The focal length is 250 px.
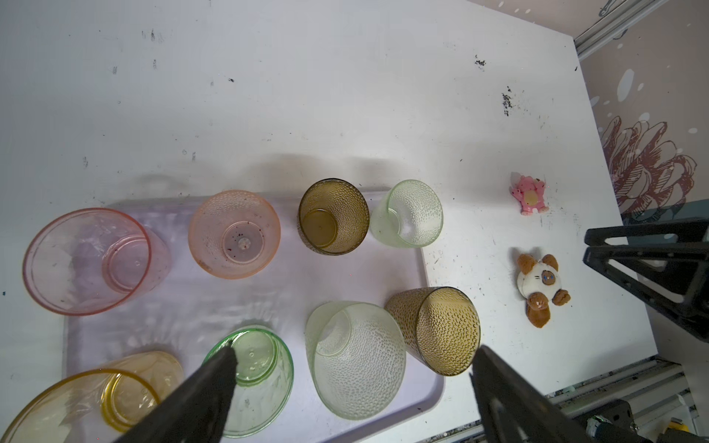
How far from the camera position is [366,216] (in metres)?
0.261

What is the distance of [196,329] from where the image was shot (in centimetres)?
25.9

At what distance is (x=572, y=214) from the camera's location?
1.629 ft

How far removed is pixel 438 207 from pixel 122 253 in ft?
1.100

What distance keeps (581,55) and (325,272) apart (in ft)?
2.815

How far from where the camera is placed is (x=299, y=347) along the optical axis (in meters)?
0.288

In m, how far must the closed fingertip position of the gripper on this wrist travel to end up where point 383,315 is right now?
0.121

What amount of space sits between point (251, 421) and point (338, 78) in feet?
1.309

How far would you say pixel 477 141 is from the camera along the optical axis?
0.451 metres

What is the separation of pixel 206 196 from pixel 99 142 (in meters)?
0.116

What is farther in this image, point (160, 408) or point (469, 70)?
point (469, 70)

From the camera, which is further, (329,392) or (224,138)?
(224,138)

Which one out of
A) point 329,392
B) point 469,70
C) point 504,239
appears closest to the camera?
point 329,392

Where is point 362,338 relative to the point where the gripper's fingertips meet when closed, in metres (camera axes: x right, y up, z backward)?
(0.009, -0.052, -0.130)

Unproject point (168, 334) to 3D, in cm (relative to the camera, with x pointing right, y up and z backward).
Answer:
(-18.6, -11.2, -25.1)

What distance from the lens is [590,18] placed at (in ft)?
1.982

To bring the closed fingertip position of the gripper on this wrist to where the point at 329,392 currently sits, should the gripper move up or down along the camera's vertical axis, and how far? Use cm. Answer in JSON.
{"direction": "down", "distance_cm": 7.9}

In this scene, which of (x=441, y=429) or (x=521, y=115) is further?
(x=521, y=115)

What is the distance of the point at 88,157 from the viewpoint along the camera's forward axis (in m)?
0.261

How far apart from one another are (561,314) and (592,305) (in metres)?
0.089

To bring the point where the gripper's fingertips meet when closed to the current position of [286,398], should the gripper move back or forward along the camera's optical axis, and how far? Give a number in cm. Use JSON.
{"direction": "forward", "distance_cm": 11.2}

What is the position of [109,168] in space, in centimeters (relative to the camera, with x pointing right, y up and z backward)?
(-25.9, 4.7, -26.5)

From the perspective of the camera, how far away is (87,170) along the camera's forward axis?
25.8 cm

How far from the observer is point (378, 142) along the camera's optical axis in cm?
38.2

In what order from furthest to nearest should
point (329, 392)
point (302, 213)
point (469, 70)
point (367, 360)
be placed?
point (469, 70)
point (302, 213)
point (367, 360)
point (329, 392)

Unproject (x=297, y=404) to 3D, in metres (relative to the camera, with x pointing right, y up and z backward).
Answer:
(-0.061, -0.196, -0.276)

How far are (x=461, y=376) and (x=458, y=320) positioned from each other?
6.12 inches
